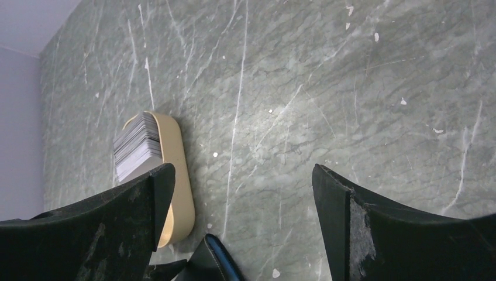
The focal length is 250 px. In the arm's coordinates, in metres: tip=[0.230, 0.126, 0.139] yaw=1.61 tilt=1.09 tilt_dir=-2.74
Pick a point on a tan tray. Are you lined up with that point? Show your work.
Tan tray: pixel (179, 220)
Going straight down, the gripper lands at: (321, 169)
Offset right in the image ≈ -0.173 m
Offset up in the image ≈ -0.065 m
Image right, in the arm's axes = (cos(yaw), sin(yaw)) = (cos(1.61), sin(1.61)) = (-0.039, 0.999)
Image up, in the arm's axes = (-sin(yaw), cos(yaw)) = (-0.999, -0.039)
Move = offset right · image right + offset up · image up = -0.173 · (-0.039, 0.999) + (-0.065) · (-0.999, -0.039) = (0.072, -0.170) m
Target = tip + move = (0.230, 0.126) + (0.072, -0.170) = (0.302, -0.044) m
Length of the move = √(0.072² + (-0.170)²) = 0.185 m
Lined up (within 0.02 m)? 0.185 ≥ 0.02, so no
